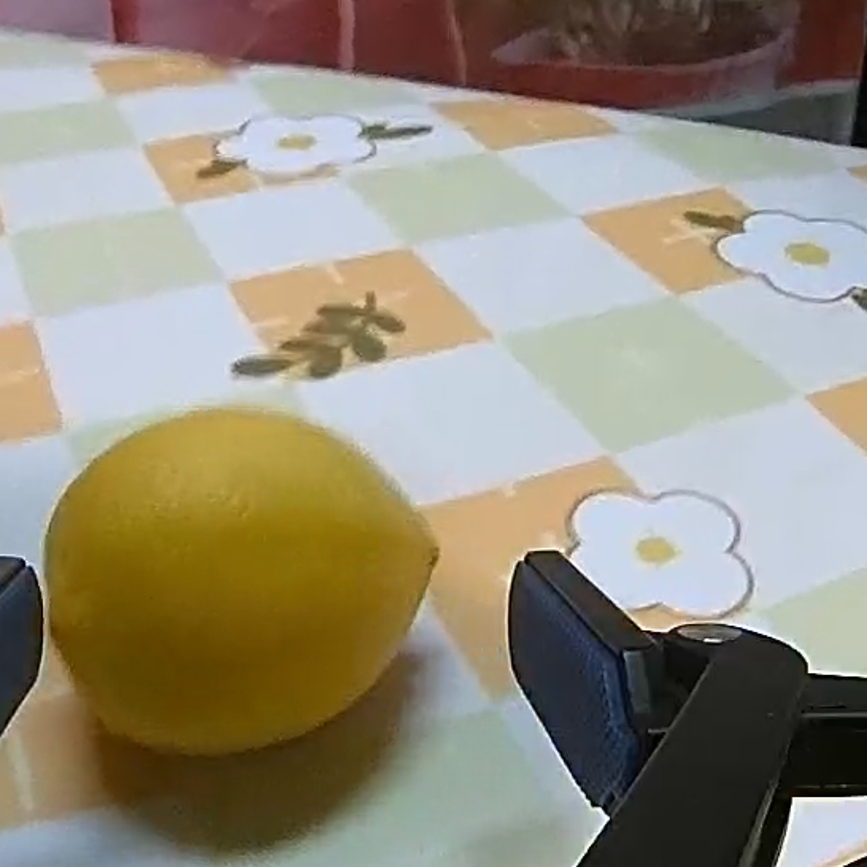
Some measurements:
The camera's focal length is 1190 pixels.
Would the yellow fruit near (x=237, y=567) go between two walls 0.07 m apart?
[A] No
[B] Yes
[B] Yes
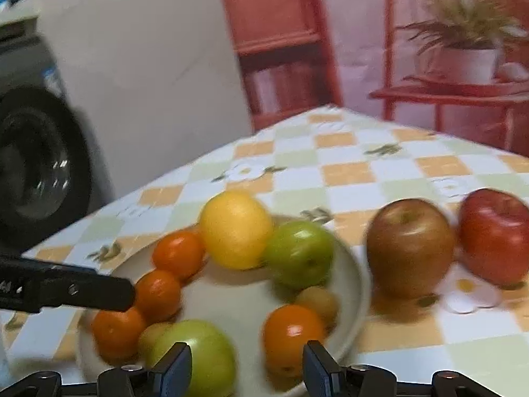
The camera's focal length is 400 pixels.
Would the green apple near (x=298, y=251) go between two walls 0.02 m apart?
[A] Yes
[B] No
[B] No
